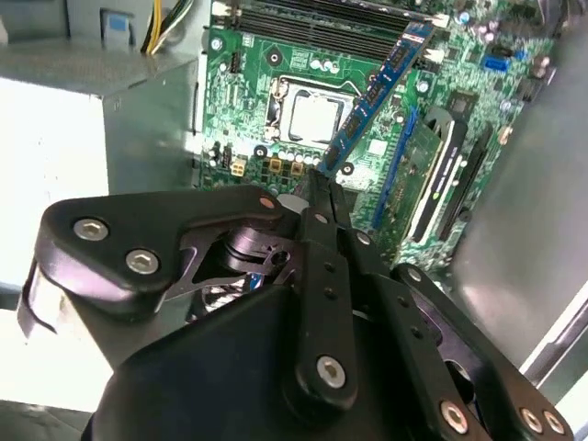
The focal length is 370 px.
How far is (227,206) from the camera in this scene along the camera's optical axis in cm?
10.5

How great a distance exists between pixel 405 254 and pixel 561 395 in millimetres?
166

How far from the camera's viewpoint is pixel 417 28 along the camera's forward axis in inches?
6.62

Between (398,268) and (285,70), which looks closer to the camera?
(398,268)

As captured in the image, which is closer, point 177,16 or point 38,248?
point 38,248

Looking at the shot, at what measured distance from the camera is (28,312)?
3.22 inches

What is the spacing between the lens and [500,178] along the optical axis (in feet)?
0.97

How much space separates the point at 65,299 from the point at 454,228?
1.063 feet

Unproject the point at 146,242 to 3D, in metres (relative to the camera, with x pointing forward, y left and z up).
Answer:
(0.079, 0.032, -0.005)

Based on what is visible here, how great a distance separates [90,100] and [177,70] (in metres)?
0.10

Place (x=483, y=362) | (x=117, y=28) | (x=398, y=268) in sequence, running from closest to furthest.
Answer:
1. (x=483, y=362)
2. (x=398, y=268)
3. (x=117, y=28)

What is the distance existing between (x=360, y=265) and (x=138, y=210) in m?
0.07

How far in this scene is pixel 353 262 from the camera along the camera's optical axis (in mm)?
118

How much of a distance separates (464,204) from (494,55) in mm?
123

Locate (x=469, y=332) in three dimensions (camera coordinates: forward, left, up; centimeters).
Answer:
(10.5, -5.1, -3.3)

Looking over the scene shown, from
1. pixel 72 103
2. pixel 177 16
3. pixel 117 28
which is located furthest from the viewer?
pixel 117 28

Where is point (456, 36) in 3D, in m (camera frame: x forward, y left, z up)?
(0.256, -0.116, 0.129)

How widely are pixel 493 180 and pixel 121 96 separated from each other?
285 millimetres

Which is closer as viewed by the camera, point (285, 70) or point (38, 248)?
point (38, 248)

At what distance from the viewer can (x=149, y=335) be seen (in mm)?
73

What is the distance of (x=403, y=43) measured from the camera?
17.1 centimetres

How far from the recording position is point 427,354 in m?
0.08

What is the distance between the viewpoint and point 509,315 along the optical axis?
25.3 cm
